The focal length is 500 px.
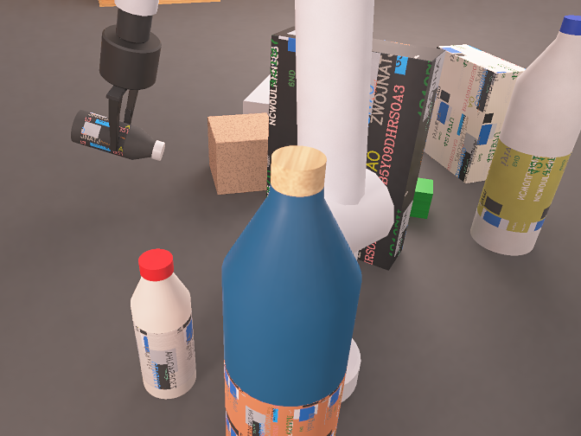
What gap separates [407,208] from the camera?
67.2cm

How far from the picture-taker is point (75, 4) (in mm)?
2081

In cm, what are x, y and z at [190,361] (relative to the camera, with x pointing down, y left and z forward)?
(14.3, 10.0, 49.3)

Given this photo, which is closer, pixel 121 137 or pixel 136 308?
pixel 136 308

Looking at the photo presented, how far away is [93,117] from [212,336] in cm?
39.8

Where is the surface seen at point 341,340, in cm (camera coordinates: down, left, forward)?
(7.5, -3.1, 30.9)

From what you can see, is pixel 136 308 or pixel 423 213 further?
pixel 423 213

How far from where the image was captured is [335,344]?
0.305 m

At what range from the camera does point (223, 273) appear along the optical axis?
0.306 metres

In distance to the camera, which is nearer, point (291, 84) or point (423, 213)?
point (291, 84)

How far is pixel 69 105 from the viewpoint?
1.134 m

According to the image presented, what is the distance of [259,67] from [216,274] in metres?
0.916

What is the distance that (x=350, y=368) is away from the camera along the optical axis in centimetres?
50.3

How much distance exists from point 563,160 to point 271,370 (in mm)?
529

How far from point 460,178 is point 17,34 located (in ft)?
5.062

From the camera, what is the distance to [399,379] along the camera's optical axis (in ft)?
1.774

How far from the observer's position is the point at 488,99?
2.706 feet

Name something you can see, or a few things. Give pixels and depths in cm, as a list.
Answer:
- box (469,111): 87.0 cm
- bottle (163,327): 44.4 cm
